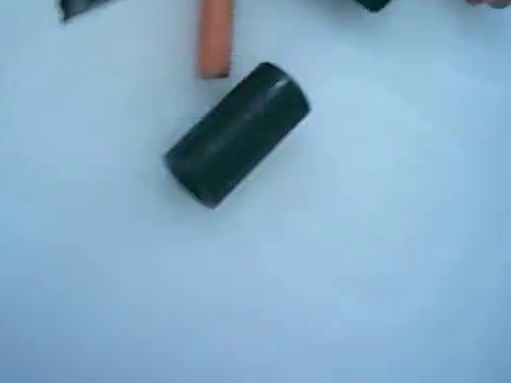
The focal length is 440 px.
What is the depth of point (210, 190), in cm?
20.2
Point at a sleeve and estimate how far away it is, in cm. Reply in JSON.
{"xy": [237, 134], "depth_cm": 20.0}
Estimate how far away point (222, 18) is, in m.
0.219
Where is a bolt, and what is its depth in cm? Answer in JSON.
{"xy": [218, 12], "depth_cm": 21.9}
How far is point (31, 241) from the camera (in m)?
0.258
